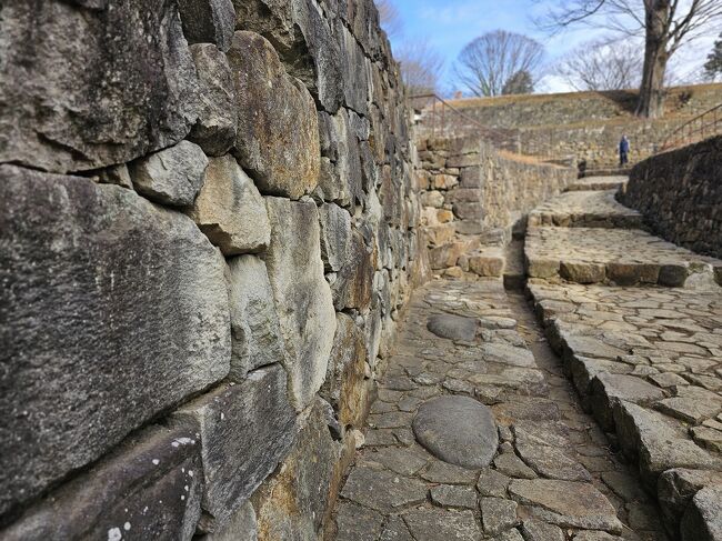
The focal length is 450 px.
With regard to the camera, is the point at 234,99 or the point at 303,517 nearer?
the point at 234,99

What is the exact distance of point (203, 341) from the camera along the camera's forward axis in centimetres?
99

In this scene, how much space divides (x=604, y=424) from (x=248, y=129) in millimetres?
2614

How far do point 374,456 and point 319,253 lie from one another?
3.90 ft

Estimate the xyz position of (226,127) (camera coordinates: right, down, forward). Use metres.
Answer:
(-0.31, -0.33, 1.05)

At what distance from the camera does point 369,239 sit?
9.10ft

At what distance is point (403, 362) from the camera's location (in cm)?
348

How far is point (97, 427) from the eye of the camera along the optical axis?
712 millimetres

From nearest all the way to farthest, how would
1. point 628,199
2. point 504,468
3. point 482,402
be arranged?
point 504,468 → point 482,402 → point 628,199

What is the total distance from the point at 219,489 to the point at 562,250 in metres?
7.14

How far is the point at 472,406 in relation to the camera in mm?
2752

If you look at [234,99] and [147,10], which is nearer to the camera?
[147,10]

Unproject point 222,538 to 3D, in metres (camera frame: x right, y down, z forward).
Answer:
(-0.33, 0.64, 1.07)

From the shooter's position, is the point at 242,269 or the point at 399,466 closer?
the point at 242,269

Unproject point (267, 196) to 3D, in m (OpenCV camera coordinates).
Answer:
(-0.28, -0.22, 1.33)

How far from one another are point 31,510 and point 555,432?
2.58 meters

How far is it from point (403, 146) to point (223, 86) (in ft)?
13.2

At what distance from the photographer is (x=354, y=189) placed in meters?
2.42

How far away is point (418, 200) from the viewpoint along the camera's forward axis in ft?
20.3

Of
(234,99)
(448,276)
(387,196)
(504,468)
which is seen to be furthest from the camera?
(448,276)

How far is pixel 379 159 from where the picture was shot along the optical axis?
3334mm

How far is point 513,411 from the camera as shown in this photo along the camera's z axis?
2.78 m

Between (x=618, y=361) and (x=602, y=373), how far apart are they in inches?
14.3
